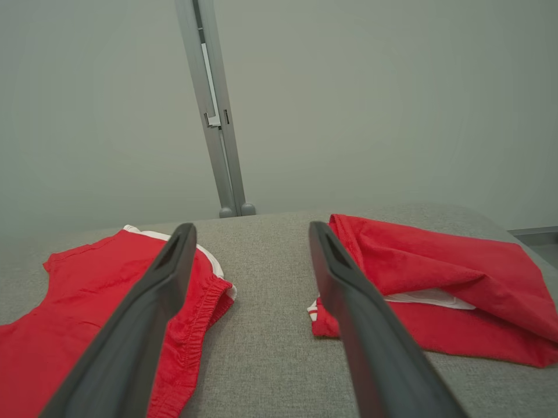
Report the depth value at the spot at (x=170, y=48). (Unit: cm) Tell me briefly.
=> About 56.9 cm.
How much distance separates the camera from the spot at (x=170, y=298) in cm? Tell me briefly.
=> Roughly 8.0 cm.
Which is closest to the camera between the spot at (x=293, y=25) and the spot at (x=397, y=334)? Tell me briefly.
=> It looks like the spot at (x=397, y=334) is nearer.
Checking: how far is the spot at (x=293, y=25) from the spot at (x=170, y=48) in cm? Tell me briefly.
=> Looks like 25.8 cm.
